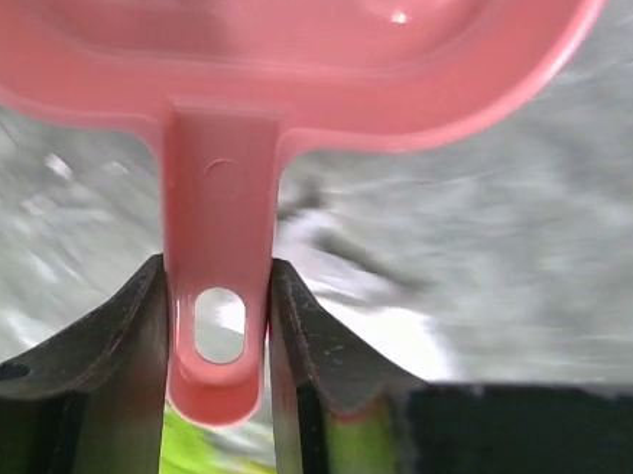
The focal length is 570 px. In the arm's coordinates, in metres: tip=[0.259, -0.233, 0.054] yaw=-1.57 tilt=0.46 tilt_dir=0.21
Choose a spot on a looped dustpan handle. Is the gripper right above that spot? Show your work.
Looped dustpan handle: at (218, 159)
Where the gripper would land: (225, 273)
Error right in the image ≈ -0.001 m
Error up in the image ≈ 0.035 m
Image right, in the arm's axes = (cos(yaw), sin(yaw)) = (cos(-1.57), sin(-1.57)) = (0.001, -1.000)
Image up, in the arm's axes = (-sin(yaw), cos(yaw)) = (1.000, 0.001)
Move = error right × image right + error up × image up = -0.001 × (0.001, -1.000) + 0.035 × (1.000, 0.001) = (0.035, 0.001) m
New position = tip + move = (0.259, -0.233) + (0.035, 0.001) = (0.294, -0.232) m
Distance to move = √(0.035² + 0.001²) = 0.035 m
Lined up (within 0.02 m)? 0.035 ≥ 0.02, so no
